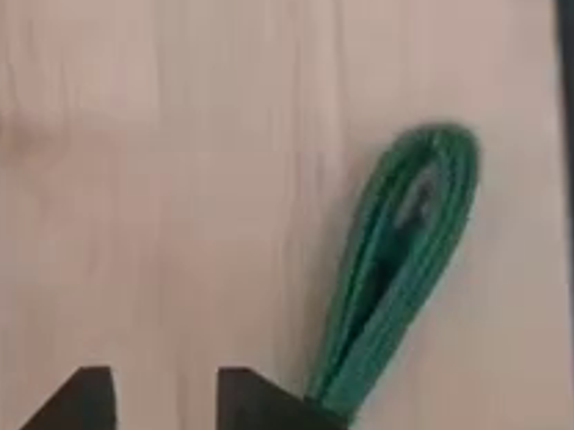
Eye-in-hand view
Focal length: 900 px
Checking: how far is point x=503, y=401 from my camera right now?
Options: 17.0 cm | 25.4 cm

25.4 cm

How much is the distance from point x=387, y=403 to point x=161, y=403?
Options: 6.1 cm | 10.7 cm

6.1 cm

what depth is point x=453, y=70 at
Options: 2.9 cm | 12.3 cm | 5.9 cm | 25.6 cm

25.6 cm

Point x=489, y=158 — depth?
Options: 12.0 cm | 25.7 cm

25.7 cm

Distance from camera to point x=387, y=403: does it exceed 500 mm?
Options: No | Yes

No

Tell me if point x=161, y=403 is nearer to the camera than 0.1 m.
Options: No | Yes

No

